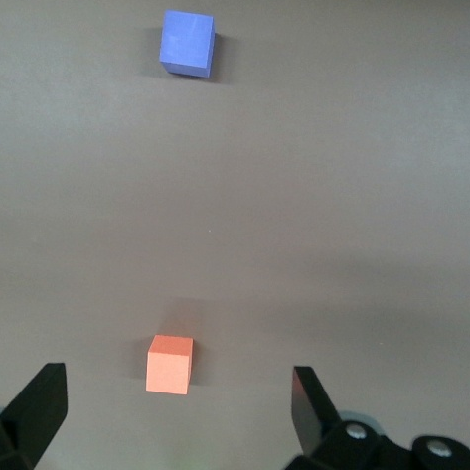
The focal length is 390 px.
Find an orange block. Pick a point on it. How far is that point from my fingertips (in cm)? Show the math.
Where the fingertips would meet: pixel (182, 373), depth ≈ 16.4 cm
Orange block: pixel (169, 365), depth ≈ 56.0 cm
Ahead = object depth - fingertip depth = 56.0 - 16.4 = 39.6 cm
Right of the fingertips ≈ -4.6 cm
Down from the fingertips ≈ 13.3 cm
Total distance = √(ahead² + right² + down²) = √(39.6² + (-4.6)² + 13.3²) = 42.0 cm
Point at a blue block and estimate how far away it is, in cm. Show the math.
Pixel: (189, 32)
Edge pixels: (161, 40), (213, 47)
Size in the image = √((213 - 161)² + (47 - 40)²) = 52 px
Actual size ≈ 6.5 cm
Distance from the camera = focal length × actual size / size in the image = 390 × 6.5 / 52 = 48.8 cm
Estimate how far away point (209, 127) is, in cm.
54.6
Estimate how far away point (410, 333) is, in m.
0.595
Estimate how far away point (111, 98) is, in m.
0.544
